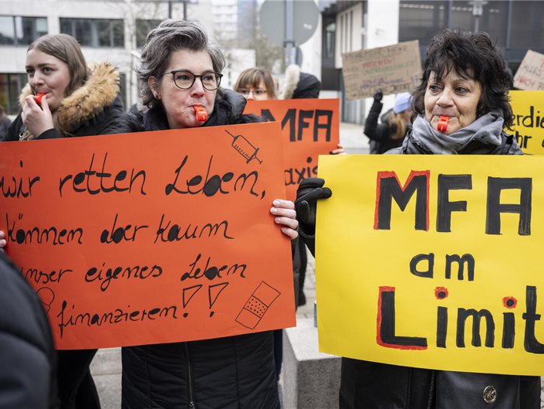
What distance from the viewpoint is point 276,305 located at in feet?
5.54

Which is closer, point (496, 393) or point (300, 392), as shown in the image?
point (496, 393)

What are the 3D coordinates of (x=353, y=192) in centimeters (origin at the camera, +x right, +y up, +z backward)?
(29, 4, -168)

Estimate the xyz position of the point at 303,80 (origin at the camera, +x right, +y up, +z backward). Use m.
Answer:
(0.29, 1.14, -4.49)

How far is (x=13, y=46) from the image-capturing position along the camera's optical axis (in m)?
31.4

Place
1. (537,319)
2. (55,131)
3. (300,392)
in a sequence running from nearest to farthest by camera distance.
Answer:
(537,319) < (55,131) < (300,392)

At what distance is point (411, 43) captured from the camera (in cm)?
523

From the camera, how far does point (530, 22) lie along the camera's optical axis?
74.1ft

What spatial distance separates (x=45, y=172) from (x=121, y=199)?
0.28 metres

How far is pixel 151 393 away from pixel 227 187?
29.7 inches

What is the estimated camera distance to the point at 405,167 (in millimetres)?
1657

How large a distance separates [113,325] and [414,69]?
456 centimetres

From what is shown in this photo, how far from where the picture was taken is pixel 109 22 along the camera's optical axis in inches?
1240

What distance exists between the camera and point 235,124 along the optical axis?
1.82 metres

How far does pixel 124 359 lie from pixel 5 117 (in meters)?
5.61

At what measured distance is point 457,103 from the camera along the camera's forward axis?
1.72m

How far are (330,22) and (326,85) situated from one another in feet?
16.6

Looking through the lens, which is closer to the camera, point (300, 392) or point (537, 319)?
point (537, 319)

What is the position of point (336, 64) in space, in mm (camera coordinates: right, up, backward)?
(4678, 10174, -35209)

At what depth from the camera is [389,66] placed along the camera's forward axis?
207 inches

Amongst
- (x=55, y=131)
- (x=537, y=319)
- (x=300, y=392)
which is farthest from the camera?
(x=300, y=392)

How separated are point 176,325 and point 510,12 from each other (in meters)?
25.5

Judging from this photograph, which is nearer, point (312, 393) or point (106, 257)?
point (106, 257)
